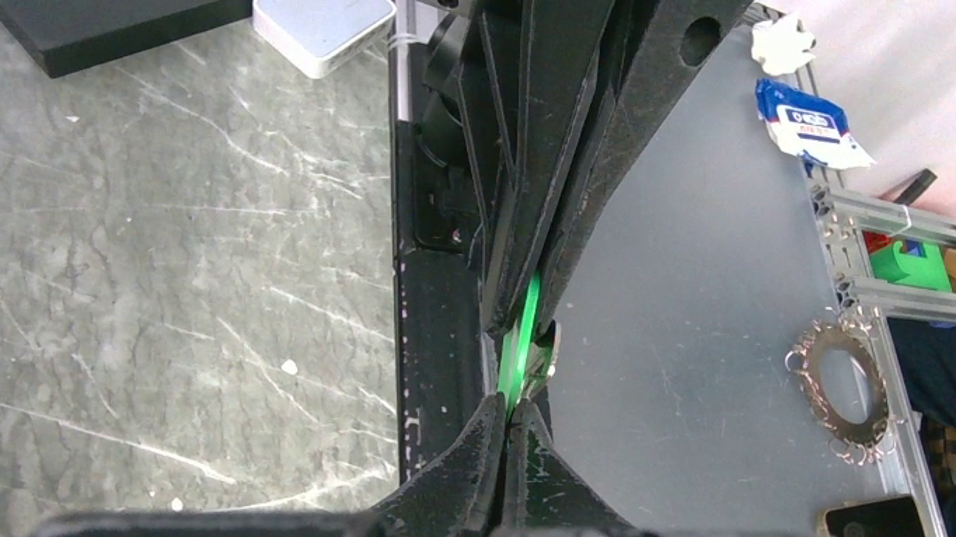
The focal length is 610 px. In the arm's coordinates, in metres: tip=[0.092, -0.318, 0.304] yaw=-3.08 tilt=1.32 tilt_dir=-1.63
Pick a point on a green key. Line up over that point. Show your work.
Green key: at (520, 345)
Going straight down, the gripper lands at: (344, 525)
Offset right in the image ≈ -0.003 m
Offset up in the image ≈ 0.013 m
Image right, in the arm's axes = (cos(yaw), sin(yaw)) = (cos(-3.08), sin(-3.08)) = (-0.998, -0.062)
Image up, in the arm's axes = (-sin(yaw), cos(yaw)) = (0.062, -0.998)
Move = offset right × image right + offset up × image up = -0.003 × (-0.998, -0.062) + 0.013 × (0.062, -0.998) = (0.004, -0.013) m
Target = tip + move = (0.092, -0.318) + (0.004, -0.013) = (0.096, -0.331) m
Distance to move = √(0.004² + (-0.013)²) = 0.014 m
Lined up already (within 0.02 m)? 0.014 < 0.02, so yes
